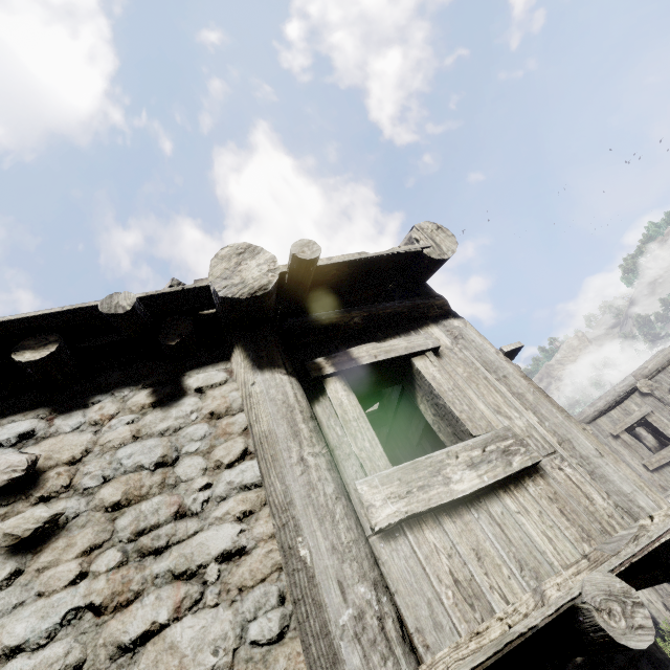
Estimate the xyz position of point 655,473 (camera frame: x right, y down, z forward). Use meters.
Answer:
(9.56, 4.13, 9.98)

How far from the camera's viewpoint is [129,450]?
7.66 ft

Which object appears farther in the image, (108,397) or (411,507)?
(108,397)

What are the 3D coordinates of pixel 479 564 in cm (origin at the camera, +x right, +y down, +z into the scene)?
(87, 138, 202)

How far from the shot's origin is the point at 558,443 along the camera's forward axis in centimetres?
269

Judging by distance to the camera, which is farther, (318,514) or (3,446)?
(3,446)

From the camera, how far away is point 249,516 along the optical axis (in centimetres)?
203

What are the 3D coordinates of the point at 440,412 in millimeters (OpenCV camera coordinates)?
(944, 700, 3006)

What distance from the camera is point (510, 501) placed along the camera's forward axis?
2.32 meters

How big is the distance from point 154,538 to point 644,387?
45.0 feet

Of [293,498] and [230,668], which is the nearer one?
[230,668]

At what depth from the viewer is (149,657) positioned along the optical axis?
154cm

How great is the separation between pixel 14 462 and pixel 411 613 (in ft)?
8.37

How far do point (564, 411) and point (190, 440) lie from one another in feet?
10.0

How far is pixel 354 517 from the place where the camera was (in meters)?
2.03

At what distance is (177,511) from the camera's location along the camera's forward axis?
6.69 ft

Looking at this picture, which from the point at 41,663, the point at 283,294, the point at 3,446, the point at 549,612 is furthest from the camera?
the point at 283,294

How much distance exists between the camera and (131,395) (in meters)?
2.69

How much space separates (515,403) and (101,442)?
331cm

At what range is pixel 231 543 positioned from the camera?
1.91m

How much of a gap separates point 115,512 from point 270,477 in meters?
0.94

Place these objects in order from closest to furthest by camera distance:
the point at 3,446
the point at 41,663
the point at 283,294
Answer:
the point at 41,663 < the point at 3,446 < the point at 283,294

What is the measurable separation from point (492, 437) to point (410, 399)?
2.21 meters
